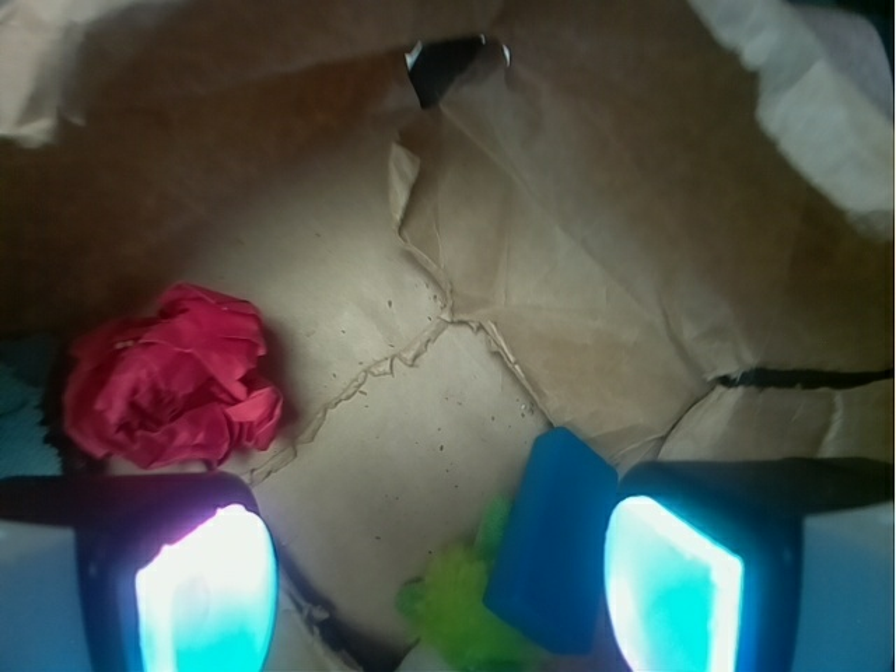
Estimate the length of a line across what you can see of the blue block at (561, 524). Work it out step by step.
Real size ≈ 6.7 cm
Edges: (532, 642), (583, 441)
Size in the image = √((583 − 532)² + (642 − 441)²) = 207 px
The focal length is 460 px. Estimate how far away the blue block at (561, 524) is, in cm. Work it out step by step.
Depth = focal length × real size ÷ size in the image = 460 × 6.7 ÷ 207 = 14.9 cm
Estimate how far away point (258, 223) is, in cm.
18.4
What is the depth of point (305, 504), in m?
0.166
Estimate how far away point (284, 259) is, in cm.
18.4
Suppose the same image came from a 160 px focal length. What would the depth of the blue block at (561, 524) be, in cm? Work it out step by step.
Depth = focal length × real size ÷ size in the image = 160 × 6.7 ÷ 207 = 5.2 cm
